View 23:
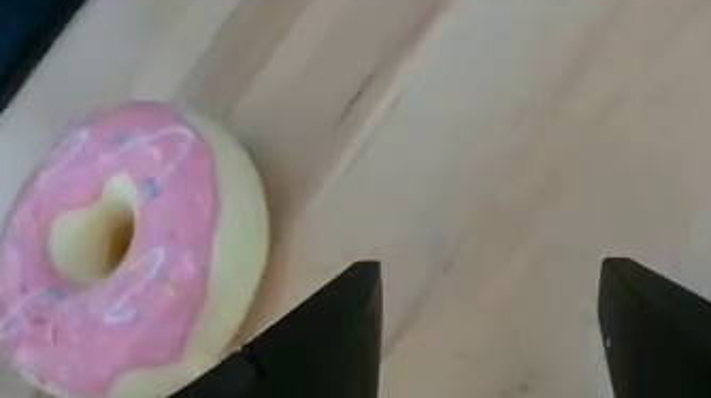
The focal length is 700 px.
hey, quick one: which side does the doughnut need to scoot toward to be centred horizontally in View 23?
right
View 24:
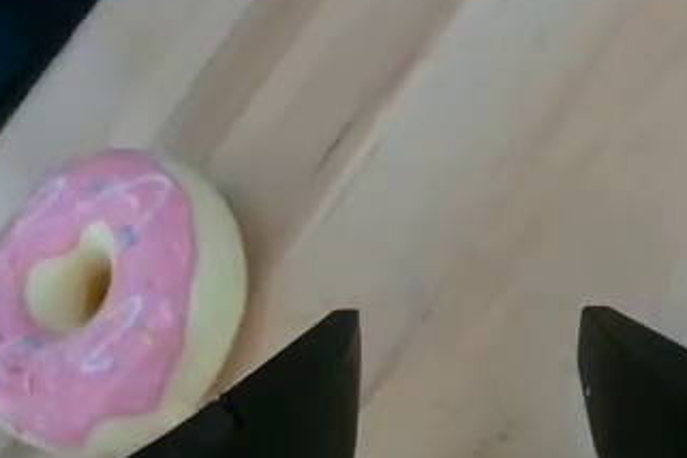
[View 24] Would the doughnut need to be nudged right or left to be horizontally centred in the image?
right
